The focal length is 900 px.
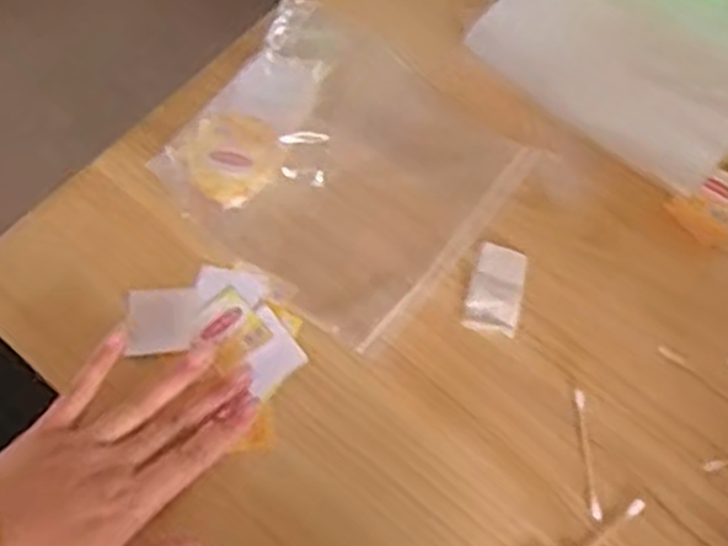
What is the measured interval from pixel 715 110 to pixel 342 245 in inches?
10.56

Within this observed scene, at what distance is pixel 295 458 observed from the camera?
50.5 centimetres

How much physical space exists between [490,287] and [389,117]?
0.14 metres

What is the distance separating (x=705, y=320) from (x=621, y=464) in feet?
0.36

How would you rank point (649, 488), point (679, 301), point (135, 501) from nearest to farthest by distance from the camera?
point (135, 501)
point (649, 488)
point (679, 301)

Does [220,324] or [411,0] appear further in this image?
[411,0]

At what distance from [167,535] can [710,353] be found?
330 mm

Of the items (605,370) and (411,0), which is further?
(411,0)

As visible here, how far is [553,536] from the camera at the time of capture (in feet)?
1.66

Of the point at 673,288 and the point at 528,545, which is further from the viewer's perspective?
the point at 673,288

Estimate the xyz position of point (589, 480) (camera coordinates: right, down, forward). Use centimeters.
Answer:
(12.5, 11.4, 52.0)

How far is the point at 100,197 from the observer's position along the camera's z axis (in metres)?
0.59

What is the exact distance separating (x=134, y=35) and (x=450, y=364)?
0.94m

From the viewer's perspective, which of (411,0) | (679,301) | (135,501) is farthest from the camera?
(411,0)

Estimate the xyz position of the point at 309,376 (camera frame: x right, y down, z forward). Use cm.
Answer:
(-3.2, 5.9, 53.1)

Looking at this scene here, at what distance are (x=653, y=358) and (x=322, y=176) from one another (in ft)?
0.77

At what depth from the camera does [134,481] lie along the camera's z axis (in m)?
0.47

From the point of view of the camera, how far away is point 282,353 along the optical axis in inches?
21.18

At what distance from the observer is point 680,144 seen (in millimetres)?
604

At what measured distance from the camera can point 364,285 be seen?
22.03 inches

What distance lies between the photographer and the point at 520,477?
0.52m

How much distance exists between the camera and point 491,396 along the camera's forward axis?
1.772ft

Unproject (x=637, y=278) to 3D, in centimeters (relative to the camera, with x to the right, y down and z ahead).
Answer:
(17.3, 0.3, 57.7)
